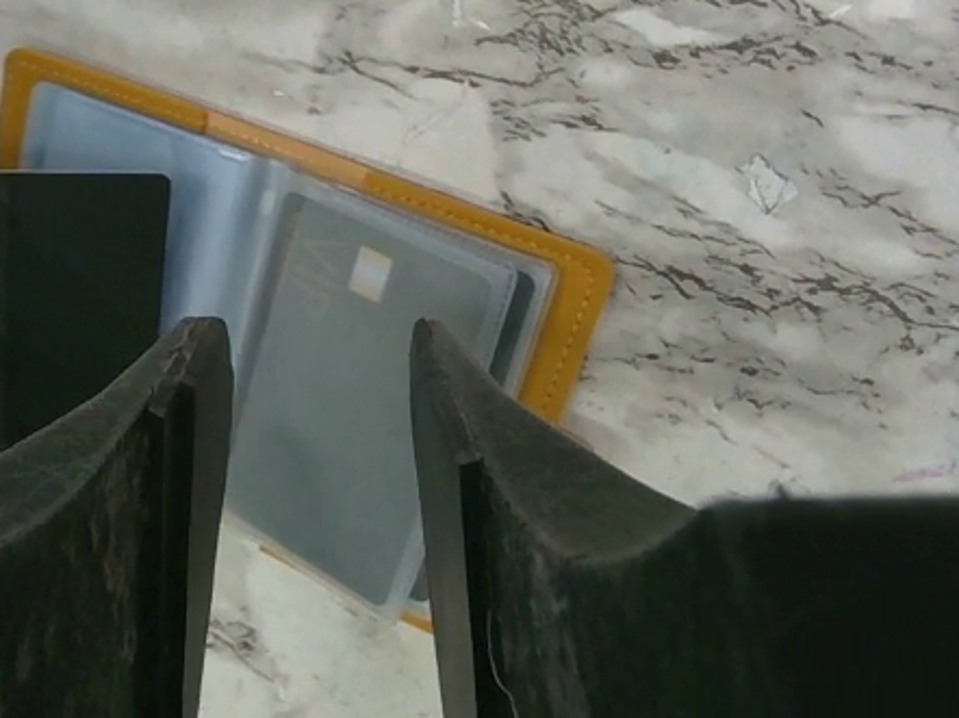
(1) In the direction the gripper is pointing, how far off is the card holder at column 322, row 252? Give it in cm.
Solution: 5.0 cm
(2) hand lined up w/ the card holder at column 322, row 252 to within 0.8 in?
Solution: no
